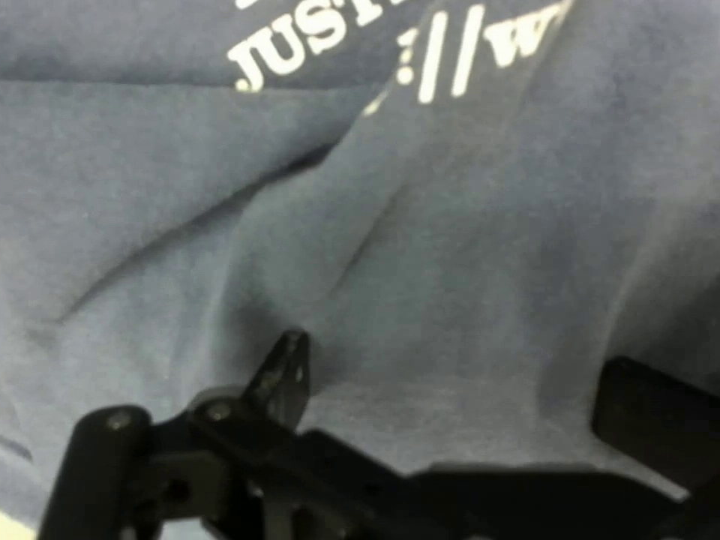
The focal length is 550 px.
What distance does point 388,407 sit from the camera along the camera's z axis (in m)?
0.155

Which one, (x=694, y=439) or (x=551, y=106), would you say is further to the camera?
(x=551, y=106)

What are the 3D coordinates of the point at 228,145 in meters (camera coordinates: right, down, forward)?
(-0.032, -0.030, 0.131)

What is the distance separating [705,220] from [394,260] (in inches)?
2.76

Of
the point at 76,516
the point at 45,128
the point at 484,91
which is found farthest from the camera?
the point at 45,128

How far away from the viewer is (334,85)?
12.6 cm

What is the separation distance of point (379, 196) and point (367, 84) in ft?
0.083

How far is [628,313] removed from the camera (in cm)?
13.7

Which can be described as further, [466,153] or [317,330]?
[317,330]

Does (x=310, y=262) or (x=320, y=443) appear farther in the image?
(x=310, y=262)

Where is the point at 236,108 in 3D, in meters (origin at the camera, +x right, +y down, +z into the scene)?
(-0.029, -0.038, 0.128)

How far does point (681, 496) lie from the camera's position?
0.265 ft

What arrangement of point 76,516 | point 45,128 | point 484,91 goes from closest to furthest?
point 76,516, point 484,91, point 45,128

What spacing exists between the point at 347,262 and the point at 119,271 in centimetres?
6.7

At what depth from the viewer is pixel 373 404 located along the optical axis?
0.156 meters

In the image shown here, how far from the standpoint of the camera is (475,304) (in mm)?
141

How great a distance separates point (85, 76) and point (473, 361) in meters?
0.122

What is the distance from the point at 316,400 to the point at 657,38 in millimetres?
120

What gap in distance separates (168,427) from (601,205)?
0.105 meters

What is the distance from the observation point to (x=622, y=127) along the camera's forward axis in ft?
0.396

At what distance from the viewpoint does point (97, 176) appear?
140 millimetres

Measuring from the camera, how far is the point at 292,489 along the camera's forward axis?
3.68 inches

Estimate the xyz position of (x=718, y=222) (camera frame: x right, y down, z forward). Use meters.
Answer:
(0.080, -0.011, 0.126)
